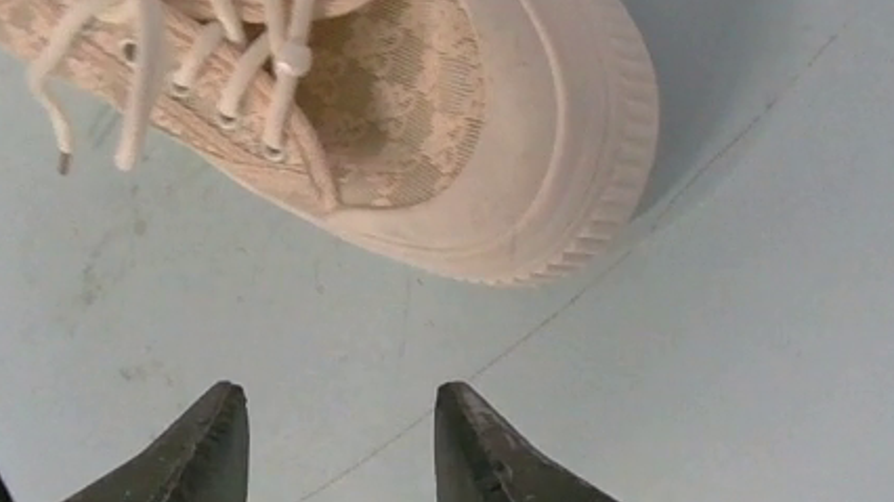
the shoe depth value: 23.0 cm
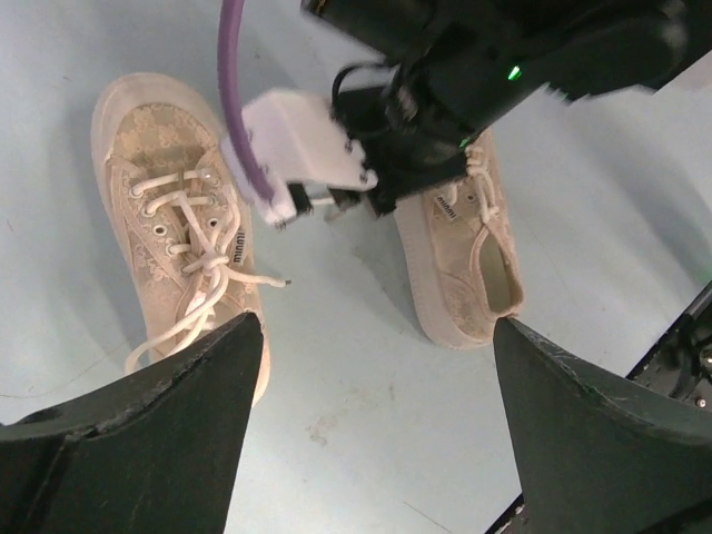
the shoe seen at (454,227) depth value: 37.9 cm
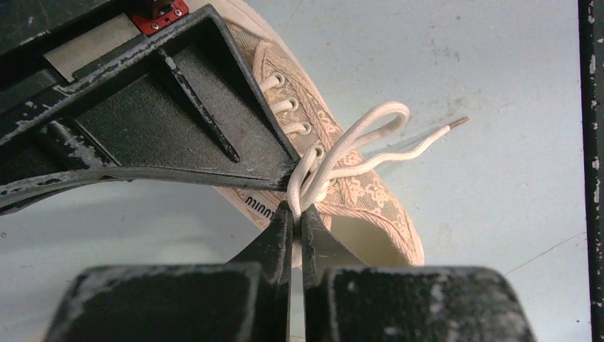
the thin dark scratch seen at (580,234) depth value: 25.6 cm
